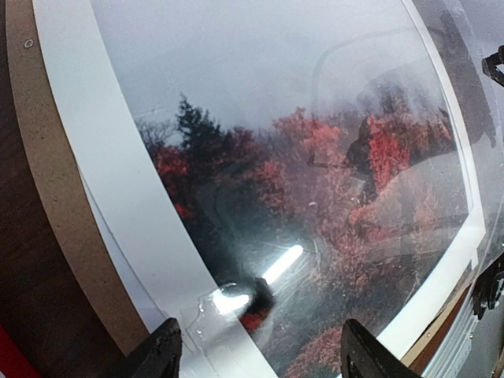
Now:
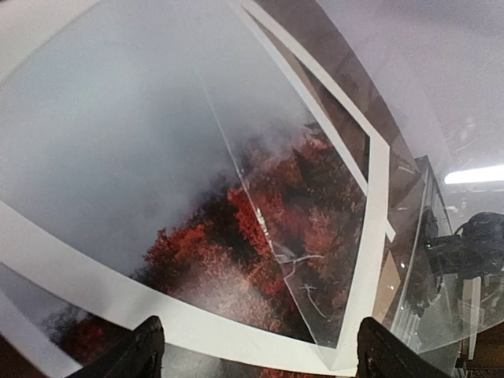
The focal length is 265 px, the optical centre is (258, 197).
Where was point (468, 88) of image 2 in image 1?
out of view
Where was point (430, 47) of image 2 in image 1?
out of view
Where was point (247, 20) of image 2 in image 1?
out of view
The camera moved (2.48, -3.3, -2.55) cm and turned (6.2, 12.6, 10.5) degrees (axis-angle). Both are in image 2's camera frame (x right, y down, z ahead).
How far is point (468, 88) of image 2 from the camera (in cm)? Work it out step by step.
In image 1: out of view, so can't triangulate
Depth by eye ≈ 32.8 cm
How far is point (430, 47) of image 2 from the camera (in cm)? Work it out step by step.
In image 1: out of view, so can't triangulate
Depth by eye ≈ 32.9 cm
